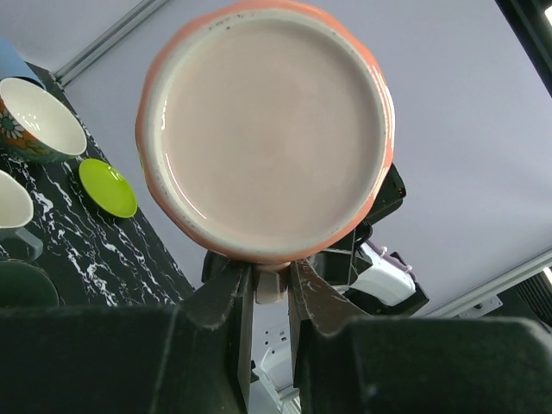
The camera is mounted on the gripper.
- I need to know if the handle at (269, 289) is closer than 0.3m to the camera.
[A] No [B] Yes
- [B]
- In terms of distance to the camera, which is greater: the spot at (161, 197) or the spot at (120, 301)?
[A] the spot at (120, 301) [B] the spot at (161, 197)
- [A]
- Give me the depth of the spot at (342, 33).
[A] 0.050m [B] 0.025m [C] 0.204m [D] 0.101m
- [D]
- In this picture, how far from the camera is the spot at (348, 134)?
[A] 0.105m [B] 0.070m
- [A]
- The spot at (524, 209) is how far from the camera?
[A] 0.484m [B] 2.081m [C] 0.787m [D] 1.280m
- [C]
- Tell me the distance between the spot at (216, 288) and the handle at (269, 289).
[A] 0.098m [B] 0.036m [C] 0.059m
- [B]
